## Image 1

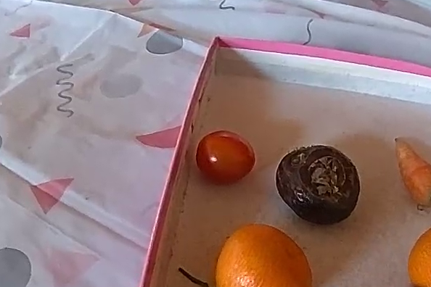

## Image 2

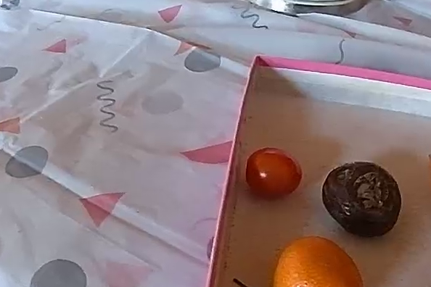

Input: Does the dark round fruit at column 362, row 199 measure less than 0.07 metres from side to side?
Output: yes
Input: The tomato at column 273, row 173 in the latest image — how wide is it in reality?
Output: 0.032 metres
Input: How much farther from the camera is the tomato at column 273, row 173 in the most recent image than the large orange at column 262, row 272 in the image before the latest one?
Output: 0.074 metres
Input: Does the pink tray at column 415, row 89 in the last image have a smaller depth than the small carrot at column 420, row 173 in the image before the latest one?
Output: no
